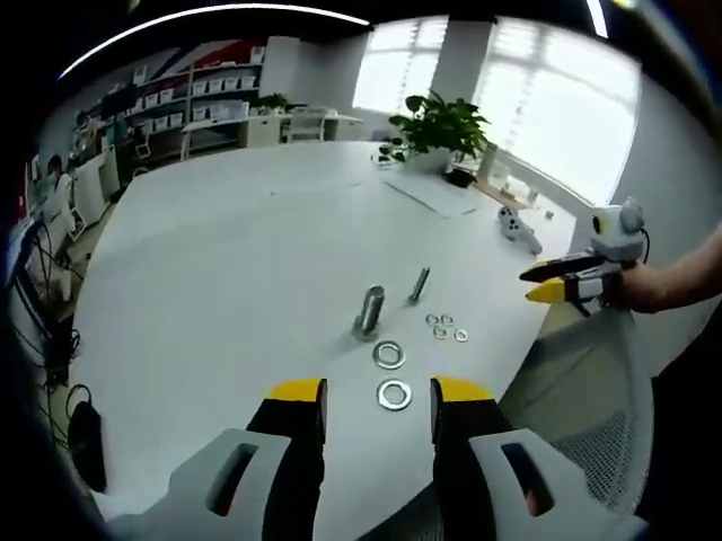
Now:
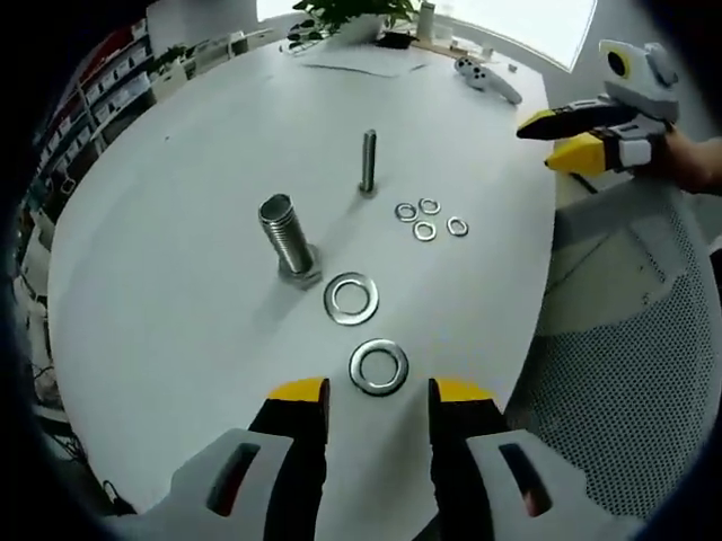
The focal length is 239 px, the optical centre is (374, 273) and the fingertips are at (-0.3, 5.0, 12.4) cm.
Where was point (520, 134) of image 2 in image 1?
[522, 277]
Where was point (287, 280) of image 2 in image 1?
[354, 332]
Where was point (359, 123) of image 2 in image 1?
[415, 250]
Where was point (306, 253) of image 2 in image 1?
[375, 320]
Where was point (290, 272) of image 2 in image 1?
[360, 328]
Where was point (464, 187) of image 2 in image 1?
[473, 313]
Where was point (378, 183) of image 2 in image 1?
[421, 297]
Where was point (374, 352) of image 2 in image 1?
[393, 386]
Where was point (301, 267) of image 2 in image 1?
[368, 328]
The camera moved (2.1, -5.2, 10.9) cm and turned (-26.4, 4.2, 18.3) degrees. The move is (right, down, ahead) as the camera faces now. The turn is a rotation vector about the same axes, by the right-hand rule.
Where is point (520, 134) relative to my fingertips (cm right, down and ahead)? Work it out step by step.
In image 1: (522, 277)
Lens distortion: too large to triangulate
Estimated depth ≈ 16.4 cm
Right of the camera ≈ 13.7 cm
Down from the camera ≈ -13.0 cm
From the fingertips = (right, down, depth) − fingertips = (13.7, -13.0, 16.4) − (-0.3, 5.0, 12.4) = (14.0, -18.0, 4.0) cm
Between the fingers? no
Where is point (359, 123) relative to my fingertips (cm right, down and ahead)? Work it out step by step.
In image 1: (415, 250)
Lens distortion: too large to triangulate
Estimated depth ≈ 24.9 cm
Right of the camera ≈ -1.9 cm
Down from the camera ≈ -18.3 cm
From the fingertips = (right, down, depth) − fingertips = (-1.9, -18.3, 24.9) − (-0.3, 5.0, 12.4) = (-1.6, -23.3, 12.5) cm
Between the fingers? no
